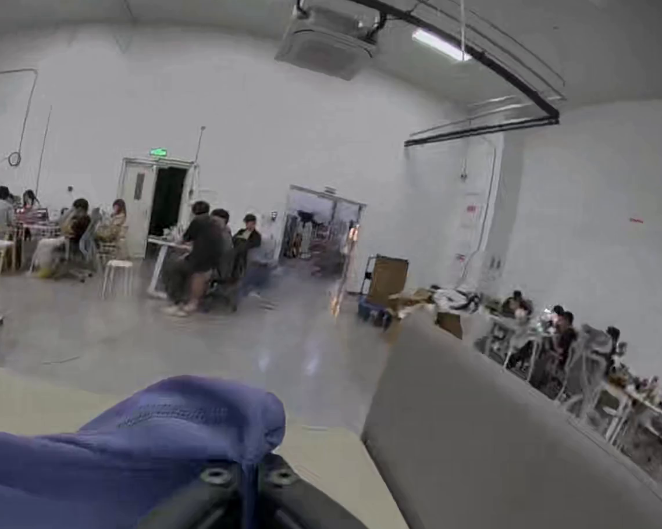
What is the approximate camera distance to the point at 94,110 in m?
5.208

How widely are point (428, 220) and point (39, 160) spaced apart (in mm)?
8835

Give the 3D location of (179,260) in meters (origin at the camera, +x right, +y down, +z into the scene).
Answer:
(-1.679, -0.073, 3.432)

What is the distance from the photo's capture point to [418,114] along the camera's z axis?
7398mm

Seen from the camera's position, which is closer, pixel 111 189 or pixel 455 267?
pixel 111 189

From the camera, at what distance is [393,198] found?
7.510 metres

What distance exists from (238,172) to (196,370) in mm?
4954

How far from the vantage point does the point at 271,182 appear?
665.9 centimetres

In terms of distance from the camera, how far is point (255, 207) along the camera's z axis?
21.698 ft

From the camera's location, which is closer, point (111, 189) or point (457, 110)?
point (111, 189)

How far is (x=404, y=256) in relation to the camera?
7.789 meters

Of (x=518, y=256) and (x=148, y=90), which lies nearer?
(x=148, y=90)

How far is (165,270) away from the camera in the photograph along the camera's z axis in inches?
135.22

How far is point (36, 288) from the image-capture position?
113.80 inches

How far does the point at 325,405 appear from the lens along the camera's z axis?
244.4 cm

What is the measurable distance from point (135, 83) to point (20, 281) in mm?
4766

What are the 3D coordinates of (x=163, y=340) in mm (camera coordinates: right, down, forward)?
(-1511, 680, 2665)

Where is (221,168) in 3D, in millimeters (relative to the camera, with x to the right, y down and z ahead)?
(-2104, -1987, 6295)

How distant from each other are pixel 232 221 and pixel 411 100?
5065 mm

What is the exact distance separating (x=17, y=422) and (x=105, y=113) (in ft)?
22.836

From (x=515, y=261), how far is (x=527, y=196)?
4.931 feet
